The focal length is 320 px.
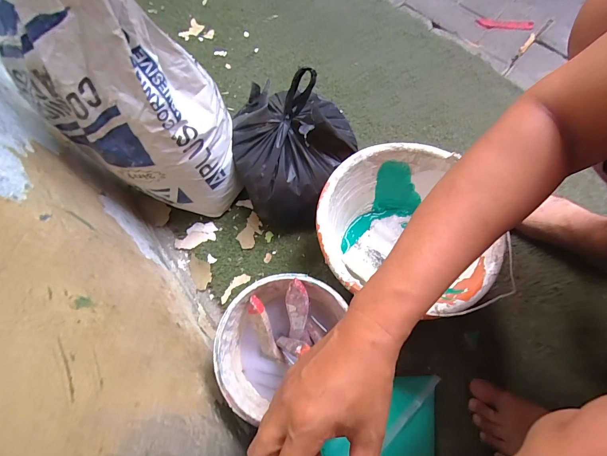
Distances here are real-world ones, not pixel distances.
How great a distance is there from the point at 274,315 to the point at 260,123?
29.3 cm

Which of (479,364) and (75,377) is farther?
(479,364)

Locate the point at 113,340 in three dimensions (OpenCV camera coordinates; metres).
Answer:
(-0.163, 0.096, 0.274)

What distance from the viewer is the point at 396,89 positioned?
2.310 feet

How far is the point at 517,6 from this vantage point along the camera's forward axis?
847 mm

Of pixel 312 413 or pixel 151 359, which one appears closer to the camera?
pixel 312 413

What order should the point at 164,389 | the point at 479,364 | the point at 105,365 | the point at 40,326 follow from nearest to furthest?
the point at 40,326, the point at 105,365, the point at 164,389, the point at 479,364

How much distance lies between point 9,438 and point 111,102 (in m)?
0.31

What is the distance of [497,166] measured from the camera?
0.847ft

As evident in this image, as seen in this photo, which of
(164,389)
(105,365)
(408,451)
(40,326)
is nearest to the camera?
(40,326)

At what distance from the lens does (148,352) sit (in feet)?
1.03

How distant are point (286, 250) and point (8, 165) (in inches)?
15.13

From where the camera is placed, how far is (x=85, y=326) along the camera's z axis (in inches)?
9.85

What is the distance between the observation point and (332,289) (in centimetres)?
38.7

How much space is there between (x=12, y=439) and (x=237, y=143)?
428 mm

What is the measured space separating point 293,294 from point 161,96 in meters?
0.27

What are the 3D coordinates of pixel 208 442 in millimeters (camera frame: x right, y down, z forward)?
(-95, 213, 315)

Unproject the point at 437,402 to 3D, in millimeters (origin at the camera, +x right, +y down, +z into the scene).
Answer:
(203, 263, 481)

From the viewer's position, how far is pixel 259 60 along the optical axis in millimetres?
768

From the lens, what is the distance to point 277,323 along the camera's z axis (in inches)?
17.93

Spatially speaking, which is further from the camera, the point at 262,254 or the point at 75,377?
the point at 262,254

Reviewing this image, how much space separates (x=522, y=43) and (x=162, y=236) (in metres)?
0.95

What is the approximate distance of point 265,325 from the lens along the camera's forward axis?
409mm
